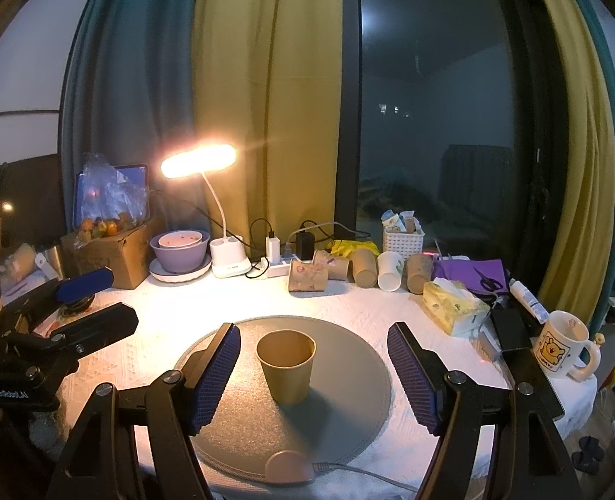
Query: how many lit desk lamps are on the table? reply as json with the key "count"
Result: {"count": 1}
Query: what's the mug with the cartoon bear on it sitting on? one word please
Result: table
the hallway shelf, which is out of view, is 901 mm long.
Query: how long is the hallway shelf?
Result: the hallway shelf is 901 mm long.
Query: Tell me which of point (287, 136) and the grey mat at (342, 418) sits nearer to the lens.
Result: the grey mat at (342, 418)
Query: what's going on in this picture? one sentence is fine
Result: a gripper's black fingers are reaching toward a tan cup on a round grey mat, on a white-covered table with a glowing lamp, more cups and other clutter in front of curtains and a dark window.
